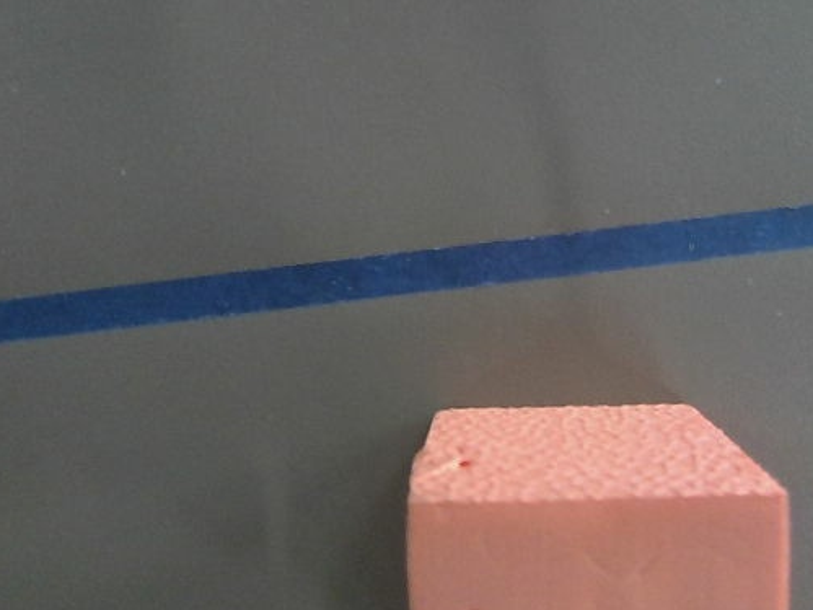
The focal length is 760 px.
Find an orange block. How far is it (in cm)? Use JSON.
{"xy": [558, 516], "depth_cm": 11.5}
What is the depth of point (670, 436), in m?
0.147
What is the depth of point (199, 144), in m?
0.175
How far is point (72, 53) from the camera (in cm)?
17.5
